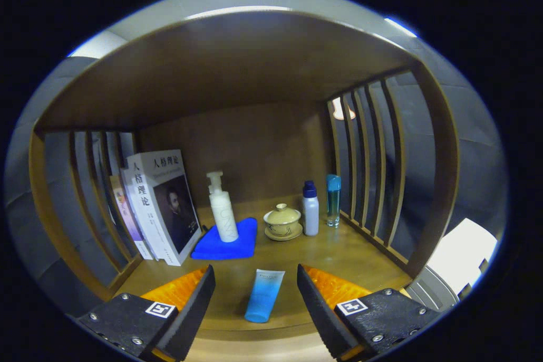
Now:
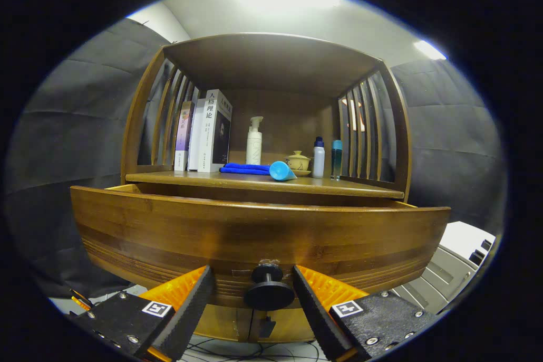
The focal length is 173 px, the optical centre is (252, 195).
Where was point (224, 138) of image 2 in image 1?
[183, 206]
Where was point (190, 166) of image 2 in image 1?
[158, 256]
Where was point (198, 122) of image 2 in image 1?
[138, 208]
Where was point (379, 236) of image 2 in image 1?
out of view
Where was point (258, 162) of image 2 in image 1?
[233, 234]
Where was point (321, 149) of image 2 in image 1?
[313, 201]
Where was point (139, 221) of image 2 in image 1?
out of view
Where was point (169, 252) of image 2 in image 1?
out of view
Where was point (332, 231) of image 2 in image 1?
out of view
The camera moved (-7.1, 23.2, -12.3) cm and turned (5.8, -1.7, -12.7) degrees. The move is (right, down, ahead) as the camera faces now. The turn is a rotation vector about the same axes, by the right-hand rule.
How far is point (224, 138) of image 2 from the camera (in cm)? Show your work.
Match in image 1: (183, 206)
Lens distortion: too large to triangulate
Depth by eye ≈ 50.5 cm
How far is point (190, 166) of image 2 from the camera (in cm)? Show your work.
Match in image 1: (158, 256)
Lens distortion: too large to triangulate
Depth by eye ≈ 43.9 cm
